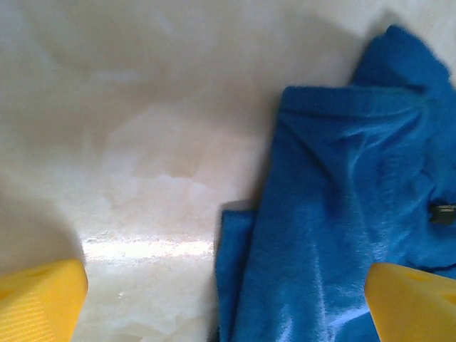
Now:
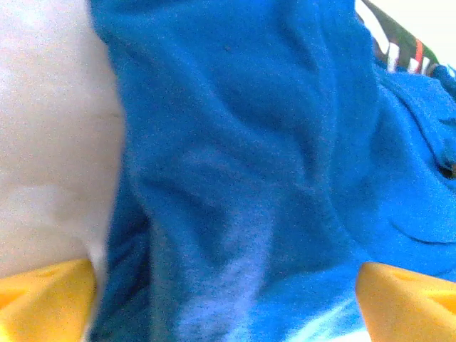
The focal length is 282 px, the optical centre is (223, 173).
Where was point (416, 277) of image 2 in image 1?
on the gripper
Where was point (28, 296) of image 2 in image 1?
on the gripper
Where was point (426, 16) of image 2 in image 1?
out of view
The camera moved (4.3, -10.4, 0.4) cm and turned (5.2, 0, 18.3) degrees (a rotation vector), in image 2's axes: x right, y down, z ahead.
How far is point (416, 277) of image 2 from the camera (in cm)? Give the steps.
Same point in image 1: it moves with the camera, so can't triangulate
Depth by eye ~ 7.9 cm
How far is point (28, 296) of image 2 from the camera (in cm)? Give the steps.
Same point in image 1: it moves with the camera, so can't triangulate
Depth by eye ~ 6.7 cm
